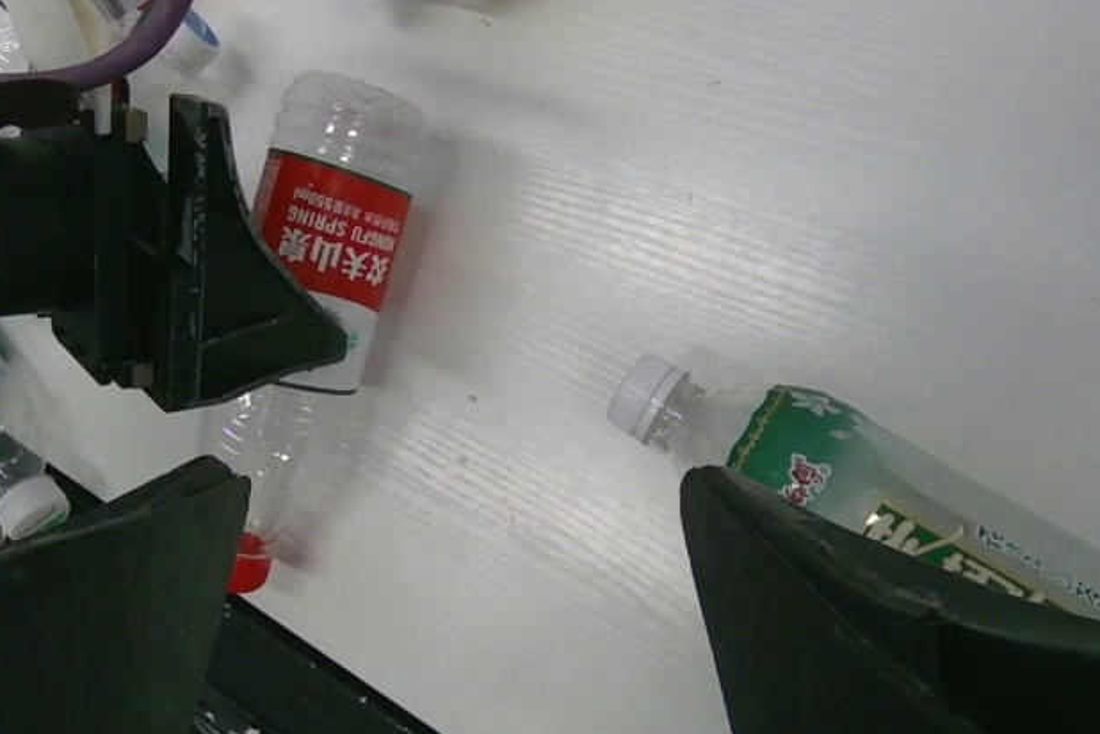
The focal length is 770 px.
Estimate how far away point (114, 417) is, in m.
0.427
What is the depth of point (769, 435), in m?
0.240
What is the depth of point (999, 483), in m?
0.267
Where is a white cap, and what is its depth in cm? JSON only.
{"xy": [654, 375], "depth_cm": 26.9}
